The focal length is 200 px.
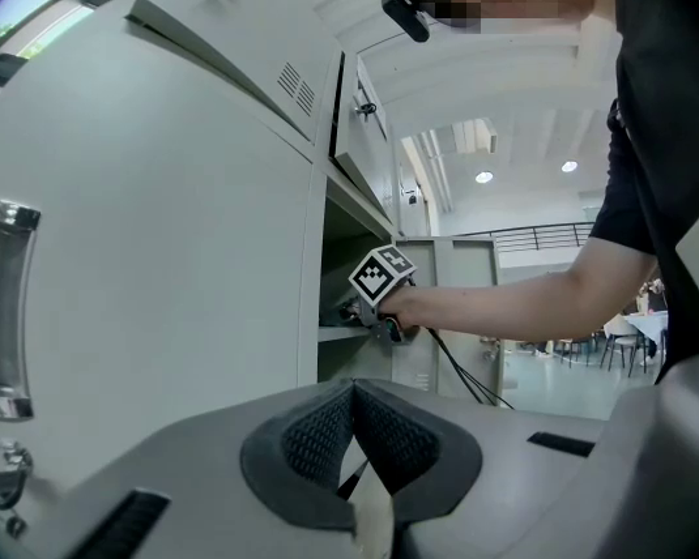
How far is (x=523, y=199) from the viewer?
3712 millimetres

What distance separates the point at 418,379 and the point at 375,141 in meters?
0.54

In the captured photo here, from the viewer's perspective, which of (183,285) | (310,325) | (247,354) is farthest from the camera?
(310,325)

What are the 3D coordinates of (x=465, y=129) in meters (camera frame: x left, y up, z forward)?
(-2.246, 2.955, 3.003)

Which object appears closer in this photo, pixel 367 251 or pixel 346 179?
pixel 346 179

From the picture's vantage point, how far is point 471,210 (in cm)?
443.1

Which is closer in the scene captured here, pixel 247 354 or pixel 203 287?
pixel 203 287

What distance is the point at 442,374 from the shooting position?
38.6 centimetres

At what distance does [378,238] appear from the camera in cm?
50.1

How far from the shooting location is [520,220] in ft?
12.40

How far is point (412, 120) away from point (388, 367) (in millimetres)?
1797

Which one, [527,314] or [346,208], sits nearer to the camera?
[527,314]

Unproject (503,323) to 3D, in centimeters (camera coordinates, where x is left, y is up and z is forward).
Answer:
(-21.7, -6.0, 23.1)

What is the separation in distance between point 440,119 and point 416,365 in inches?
69.20

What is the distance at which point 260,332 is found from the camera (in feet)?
0.50

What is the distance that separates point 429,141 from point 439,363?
14.528 ft

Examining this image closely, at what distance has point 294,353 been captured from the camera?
183mm

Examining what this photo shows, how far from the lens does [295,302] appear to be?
0.19m

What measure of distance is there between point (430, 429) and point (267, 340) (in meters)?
0.14

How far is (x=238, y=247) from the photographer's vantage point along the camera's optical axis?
0.467 ft

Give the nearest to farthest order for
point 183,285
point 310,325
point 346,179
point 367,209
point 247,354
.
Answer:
point 183,285 < point 247,354 < point 310,325 < point 346,179 < point 367,209

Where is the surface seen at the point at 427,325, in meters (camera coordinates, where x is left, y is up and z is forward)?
(-0.124, -0.073, 0.294)

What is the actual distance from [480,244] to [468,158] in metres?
4.83
